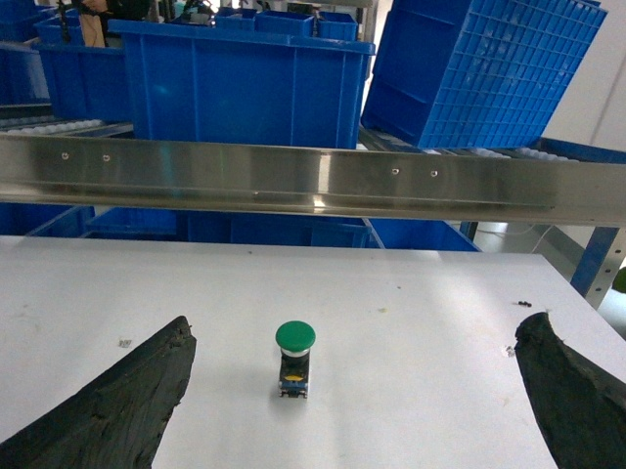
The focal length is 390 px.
**Need the farther of pixel (165, 412) and pixel (302, 289) from the camera.**
pixel (302, 289)

**What's the as-the-crow-flies distance from pixel (538, 143) to pixel (18, 68) in cm? Digits only.**
137.4

**Find how much deeper pixel (18, 68) is than pixel (123, 294) in this image. Measure in cm. Digits only.**
52.2

**Between pixel (538, 143) and pixel (279, 398), which is at greater depth?**
pixel (538, 143)

**What is the depth value of pixel (483, 129) in cm? Digits only.**
83.8

